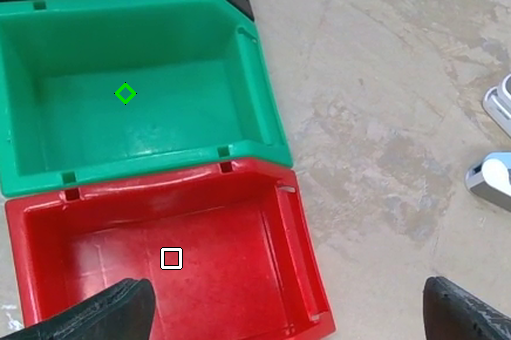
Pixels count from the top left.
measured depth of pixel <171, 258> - 36.1 centimeters
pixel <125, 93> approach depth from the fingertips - 23.9 centimeters
